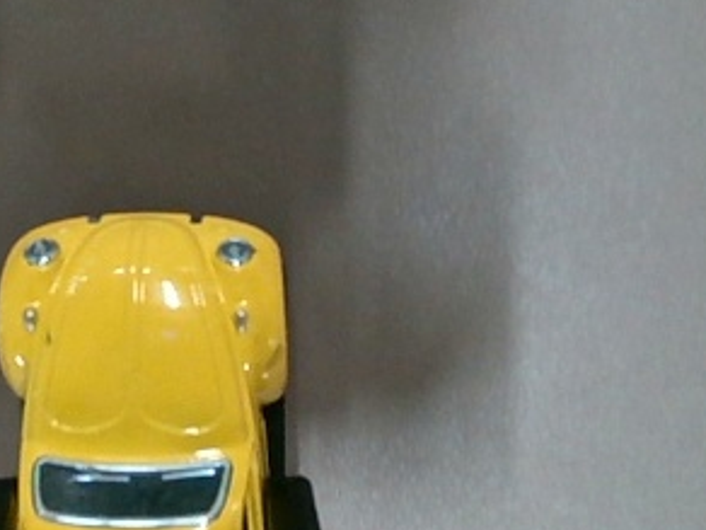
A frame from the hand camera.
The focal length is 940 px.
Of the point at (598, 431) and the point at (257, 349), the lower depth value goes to the point at (257, 349).
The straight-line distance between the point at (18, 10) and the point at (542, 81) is nine centimetres.
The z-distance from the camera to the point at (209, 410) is thirteen centimetres.
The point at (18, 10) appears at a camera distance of fourteen centimetres.
